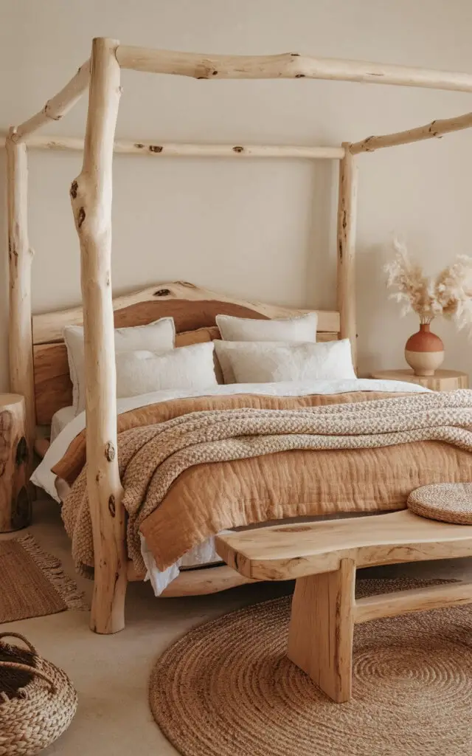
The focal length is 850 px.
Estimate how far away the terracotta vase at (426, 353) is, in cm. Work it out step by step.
Endpoints: (424, 323), (424, 376)
True size ≈ 29.6 cm
Size in the image = 376 − 323 = 53 px
Depth = focal length × true size / size in the image = 850 × 29.6 / 53 = 474.7 cm
